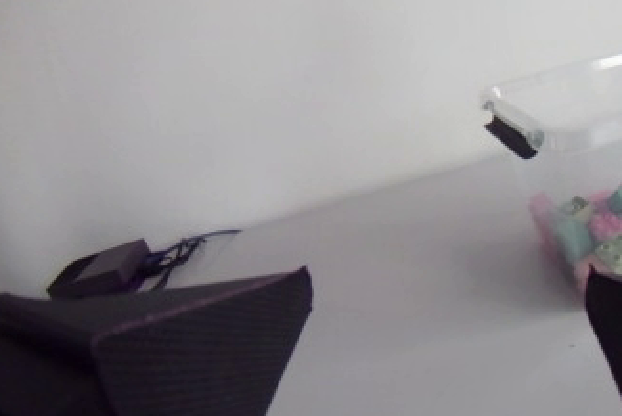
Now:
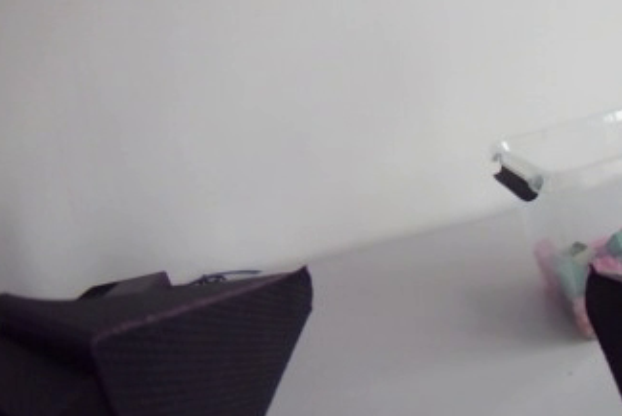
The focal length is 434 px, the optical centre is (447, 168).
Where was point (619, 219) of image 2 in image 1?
[620, 172]
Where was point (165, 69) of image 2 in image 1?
[133, 27]
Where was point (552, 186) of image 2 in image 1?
[553, 144]
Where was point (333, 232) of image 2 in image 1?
[316, 185]
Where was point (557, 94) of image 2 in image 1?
[549, 35]
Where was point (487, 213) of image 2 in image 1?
[476, 158]
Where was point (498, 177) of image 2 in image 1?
[490, 128]
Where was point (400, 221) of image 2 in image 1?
[386, 170]
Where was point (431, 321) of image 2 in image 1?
[421, 282]
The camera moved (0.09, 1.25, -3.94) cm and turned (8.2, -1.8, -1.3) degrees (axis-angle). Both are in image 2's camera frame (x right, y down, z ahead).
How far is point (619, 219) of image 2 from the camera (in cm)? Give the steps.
Match in image 1: (620, 172)
Lens distortion: too large to triangulate
Estimated depth ≈ 34.1 cm
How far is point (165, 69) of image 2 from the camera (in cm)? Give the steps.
Match in image 1: (133, 27)
Lens distortion: too large to triangulate
Estimated depth ≈ 67.3 cm
